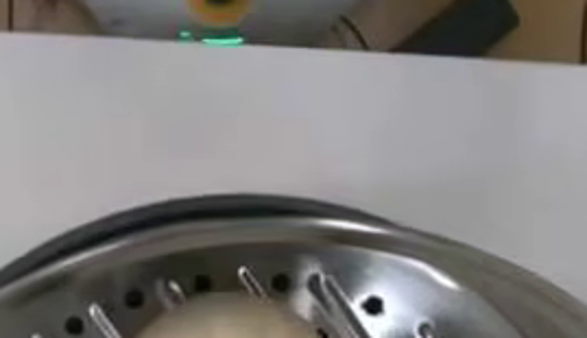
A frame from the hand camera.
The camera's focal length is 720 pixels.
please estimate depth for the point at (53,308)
23.9 centimetres.
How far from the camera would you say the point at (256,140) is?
40.5 centimetres.
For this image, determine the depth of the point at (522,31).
123.4 centimetres.
